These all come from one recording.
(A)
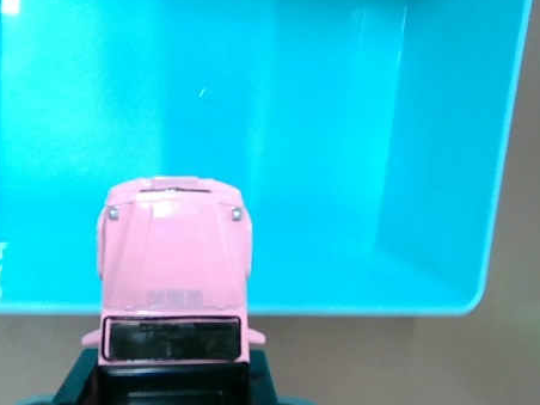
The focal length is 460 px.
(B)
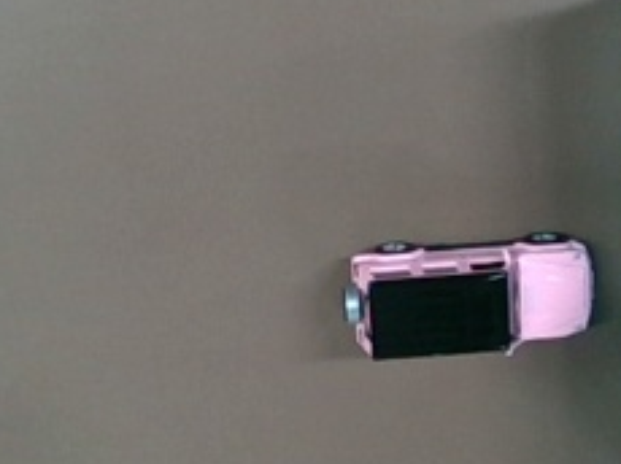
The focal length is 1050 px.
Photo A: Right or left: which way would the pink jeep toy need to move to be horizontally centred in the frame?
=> right
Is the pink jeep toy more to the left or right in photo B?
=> right
